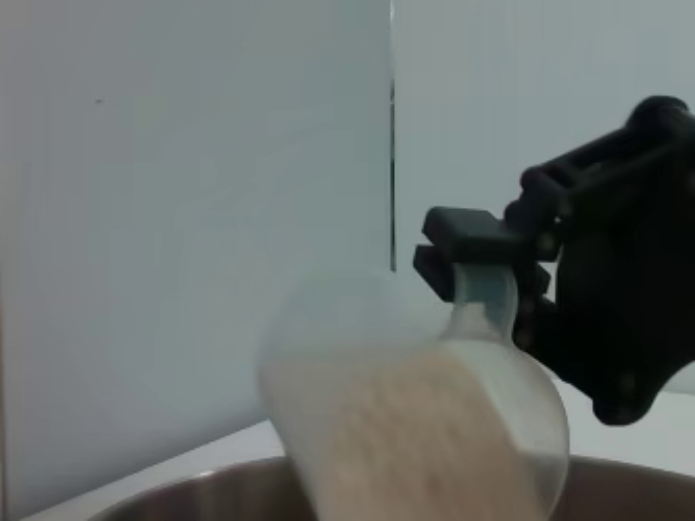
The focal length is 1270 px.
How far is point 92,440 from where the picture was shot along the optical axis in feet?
2.288

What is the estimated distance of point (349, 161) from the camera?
2.992 ft

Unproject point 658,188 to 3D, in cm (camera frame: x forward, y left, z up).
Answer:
(35.7, -8.7, 2.0)

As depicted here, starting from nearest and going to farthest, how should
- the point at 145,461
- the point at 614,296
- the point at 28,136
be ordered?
the point at 614,296, the point at 28,136, the point at 145,461

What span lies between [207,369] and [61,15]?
0.242 metres

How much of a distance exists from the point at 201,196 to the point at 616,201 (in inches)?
17.27

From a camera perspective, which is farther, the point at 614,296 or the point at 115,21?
the point at 115,21

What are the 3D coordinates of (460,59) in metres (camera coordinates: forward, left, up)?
(0.932, -0.083, 0.149)

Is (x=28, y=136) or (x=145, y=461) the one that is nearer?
(x=28, y=136)

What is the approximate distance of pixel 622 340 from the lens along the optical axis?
0.378 metres

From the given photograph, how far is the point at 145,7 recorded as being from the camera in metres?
0.710

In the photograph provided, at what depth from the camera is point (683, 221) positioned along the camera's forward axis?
1.181 feet

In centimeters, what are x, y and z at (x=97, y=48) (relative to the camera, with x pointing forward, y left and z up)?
(67.9, 13.5, 11.4)

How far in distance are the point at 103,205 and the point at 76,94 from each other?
64mm

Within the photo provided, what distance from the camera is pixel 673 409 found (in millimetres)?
840

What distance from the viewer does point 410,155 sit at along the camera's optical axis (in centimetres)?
96.4

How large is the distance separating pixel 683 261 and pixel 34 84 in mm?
386

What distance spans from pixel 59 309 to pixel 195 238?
0.120 m

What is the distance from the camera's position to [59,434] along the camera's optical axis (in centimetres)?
67.6

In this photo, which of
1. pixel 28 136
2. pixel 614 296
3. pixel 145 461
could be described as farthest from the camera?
pixel 145 461

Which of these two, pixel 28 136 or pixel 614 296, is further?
pixel 28 136

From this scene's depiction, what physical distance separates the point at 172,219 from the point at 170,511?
0.380 meters

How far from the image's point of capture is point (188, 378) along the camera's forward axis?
2.516 ft
